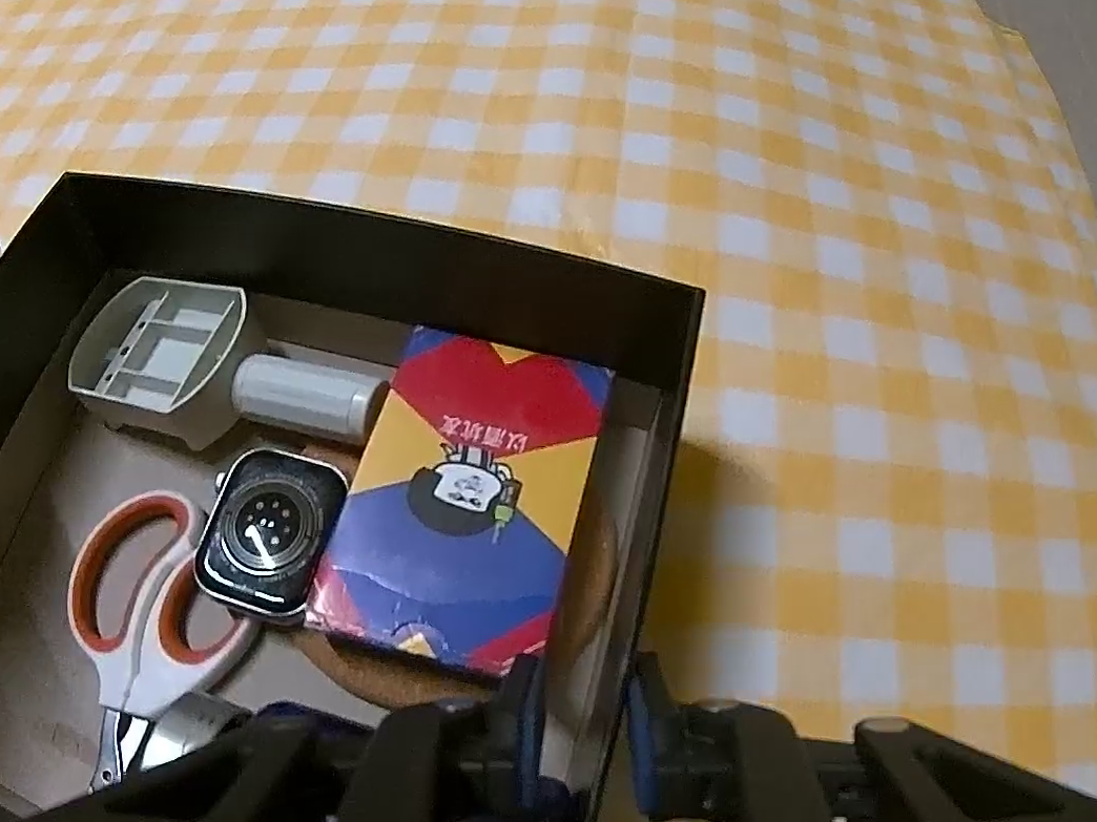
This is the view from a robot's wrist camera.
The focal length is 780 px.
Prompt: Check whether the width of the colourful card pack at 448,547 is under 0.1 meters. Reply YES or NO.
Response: YES.

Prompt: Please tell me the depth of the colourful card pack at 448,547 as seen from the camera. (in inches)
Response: Looks like 7.5 inches.

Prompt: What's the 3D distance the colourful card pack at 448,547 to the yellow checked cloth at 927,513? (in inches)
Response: The distance is about 6.1 inches.

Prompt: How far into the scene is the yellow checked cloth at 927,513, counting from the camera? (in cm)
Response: Somewhere near 24.3 centimeters.

